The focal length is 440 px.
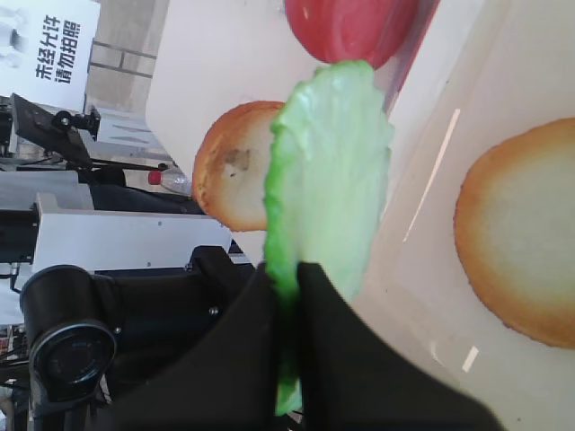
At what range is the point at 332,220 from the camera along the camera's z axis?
0.471 ft

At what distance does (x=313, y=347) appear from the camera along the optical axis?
0.266ft

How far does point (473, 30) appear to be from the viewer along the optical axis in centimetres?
24.1

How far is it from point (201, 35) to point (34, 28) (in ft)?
8.024

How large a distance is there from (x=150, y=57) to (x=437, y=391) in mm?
3306

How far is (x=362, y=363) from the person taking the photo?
0.071 metres

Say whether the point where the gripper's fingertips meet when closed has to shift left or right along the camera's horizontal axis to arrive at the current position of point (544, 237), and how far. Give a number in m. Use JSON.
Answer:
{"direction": "right", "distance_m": 0.110}

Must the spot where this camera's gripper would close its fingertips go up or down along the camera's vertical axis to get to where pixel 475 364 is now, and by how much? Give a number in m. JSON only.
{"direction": "down", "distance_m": 0.059}

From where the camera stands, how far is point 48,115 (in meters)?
1.189

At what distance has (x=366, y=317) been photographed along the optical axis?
286 mm

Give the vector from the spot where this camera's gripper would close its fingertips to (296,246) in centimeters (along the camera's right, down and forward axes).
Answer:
(0.2, -1.3, 0.1)

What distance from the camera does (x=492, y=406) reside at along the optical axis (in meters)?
0.220

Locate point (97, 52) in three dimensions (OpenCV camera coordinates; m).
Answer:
(-1.243, -0.964, 2.856)

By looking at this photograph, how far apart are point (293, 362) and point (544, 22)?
200 mm

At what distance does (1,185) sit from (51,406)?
0.959 m

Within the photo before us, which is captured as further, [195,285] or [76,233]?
[76,233]

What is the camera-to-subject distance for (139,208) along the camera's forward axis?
3.950 ft

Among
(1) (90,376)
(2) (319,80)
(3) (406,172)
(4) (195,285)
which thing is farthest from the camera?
(4) (195,285)

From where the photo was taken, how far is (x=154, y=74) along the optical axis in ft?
2.124

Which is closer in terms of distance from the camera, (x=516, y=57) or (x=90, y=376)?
(x=516, y=57)

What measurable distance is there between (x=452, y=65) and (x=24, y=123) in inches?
42.05

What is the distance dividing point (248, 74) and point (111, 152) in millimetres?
1017

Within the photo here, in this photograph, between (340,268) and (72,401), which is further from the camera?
(72,401)

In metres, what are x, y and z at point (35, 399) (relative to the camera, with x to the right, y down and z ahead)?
(-0.213, 0.166, 0.370)

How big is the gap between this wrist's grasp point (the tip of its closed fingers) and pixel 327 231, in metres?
0.028

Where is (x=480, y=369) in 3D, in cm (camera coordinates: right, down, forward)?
(9.7, 8.6, 22.6)

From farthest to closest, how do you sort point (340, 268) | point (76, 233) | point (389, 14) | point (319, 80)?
1. point (76, 233)
2. point (389, 14)
3. point (340, 268)
4. point (319, 80)
